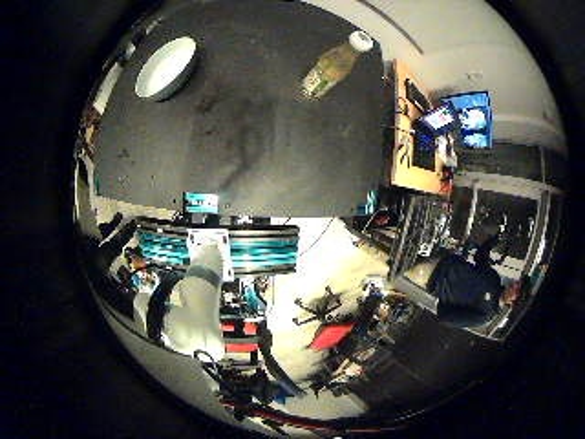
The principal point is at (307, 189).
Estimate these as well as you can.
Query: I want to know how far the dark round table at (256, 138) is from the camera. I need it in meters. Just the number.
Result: 0.316
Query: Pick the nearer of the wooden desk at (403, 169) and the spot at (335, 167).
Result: spot at (335, 167)
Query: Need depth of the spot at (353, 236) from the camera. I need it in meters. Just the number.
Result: 1.509
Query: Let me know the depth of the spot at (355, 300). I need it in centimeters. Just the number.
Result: 169.9
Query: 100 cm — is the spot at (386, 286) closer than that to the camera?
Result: no
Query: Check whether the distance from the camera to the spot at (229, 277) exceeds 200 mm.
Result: yes
